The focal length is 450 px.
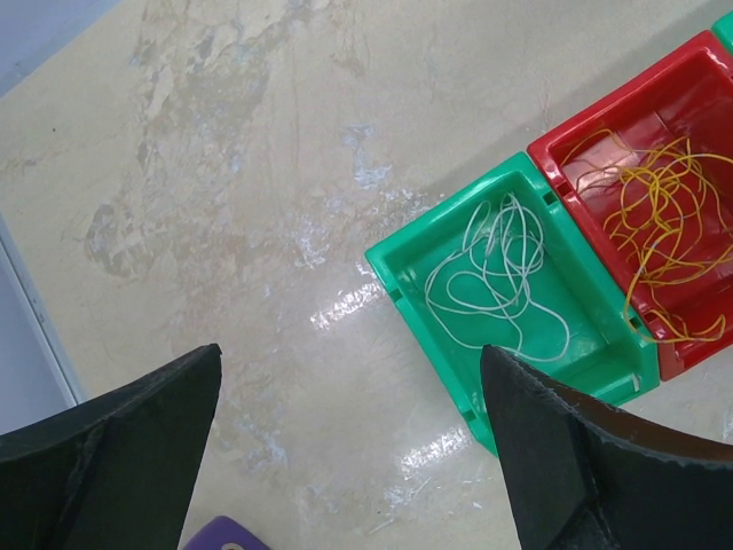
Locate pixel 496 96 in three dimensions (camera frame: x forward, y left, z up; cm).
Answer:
(35.2, -9.7, 14.4)

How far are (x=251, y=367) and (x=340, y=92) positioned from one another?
0.820 ft

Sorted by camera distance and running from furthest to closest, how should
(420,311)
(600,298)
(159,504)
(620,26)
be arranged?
(620,26), (420,311), (600,298), (159,504)

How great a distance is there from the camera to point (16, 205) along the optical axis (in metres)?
0.448

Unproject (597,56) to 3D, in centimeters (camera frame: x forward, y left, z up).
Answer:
(33.8, -17.1, 17.0)

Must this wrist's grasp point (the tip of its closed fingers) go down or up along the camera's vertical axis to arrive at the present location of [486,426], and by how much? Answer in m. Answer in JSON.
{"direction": "down", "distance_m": 0.067}

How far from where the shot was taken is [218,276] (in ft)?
1.312

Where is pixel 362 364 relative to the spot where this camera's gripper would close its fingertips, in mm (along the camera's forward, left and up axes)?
(224, 1, -47)

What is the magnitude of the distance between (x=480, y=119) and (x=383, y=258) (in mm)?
154

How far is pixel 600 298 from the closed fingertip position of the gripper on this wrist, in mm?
189

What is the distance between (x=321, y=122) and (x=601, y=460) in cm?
36.1

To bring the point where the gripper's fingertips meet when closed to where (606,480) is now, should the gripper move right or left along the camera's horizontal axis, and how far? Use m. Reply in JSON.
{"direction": "right", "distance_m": 0.045}

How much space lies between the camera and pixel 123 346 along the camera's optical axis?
420 millimetres

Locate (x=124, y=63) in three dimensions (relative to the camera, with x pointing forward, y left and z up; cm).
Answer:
(42.3, 23.9, 20.6)

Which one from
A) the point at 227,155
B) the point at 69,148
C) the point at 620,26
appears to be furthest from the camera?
the point at 69,148

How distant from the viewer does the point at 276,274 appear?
38.9 centimetres

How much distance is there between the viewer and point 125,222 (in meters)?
0.421

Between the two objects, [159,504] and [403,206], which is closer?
[159,504]

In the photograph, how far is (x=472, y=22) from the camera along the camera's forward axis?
1.171 feet

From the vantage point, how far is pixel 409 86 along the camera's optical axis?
1.203 ft

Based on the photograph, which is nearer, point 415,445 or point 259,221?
point 415,445

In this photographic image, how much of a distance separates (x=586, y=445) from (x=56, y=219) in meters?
0.511

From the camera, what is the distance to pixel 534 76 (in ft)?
1.138

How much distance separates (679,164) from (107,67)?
1.662 feet

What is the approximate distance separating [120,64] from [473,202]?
0.372m

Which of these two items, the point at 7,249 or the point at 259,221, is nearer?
the point at 259,221

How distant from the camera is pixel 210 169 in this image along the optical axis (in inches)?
15.86
